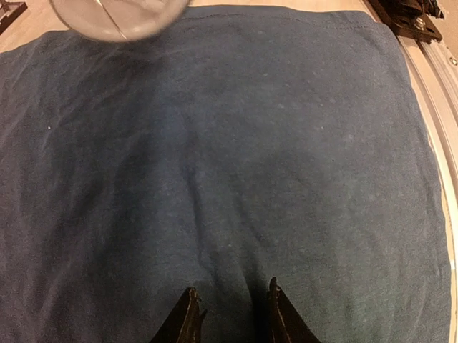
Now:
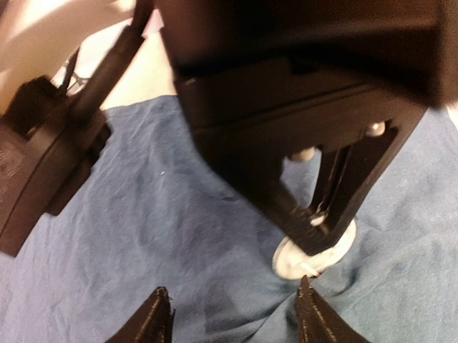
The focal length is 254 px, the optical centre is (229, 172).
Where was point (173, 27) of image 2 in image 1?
moved
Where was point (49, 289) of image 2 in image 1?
out of view
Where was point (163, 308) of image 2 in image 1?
on the gripper
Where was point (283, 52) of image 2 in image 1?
moved
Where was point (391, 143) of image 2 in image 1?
moved
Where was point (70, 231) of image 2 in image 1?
out of view
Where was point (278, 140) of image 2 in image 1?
moved
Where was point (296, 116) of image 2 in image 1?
moved
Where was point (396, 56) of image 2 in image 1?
on the gripper
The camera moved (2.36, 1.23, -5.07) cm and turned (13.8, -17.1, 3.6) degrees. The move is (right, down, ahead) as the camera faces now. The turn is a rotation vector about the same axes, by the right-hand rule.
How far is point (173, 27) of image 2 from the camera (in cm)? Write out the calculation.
Match in image 1: it moved, so can't triangulate
Depth ~ 3.4 cm
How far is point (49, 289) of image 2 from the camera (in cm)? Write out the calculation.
Match in image 1: out of view, so can't triangulate
Depth ~ 15.9 cm
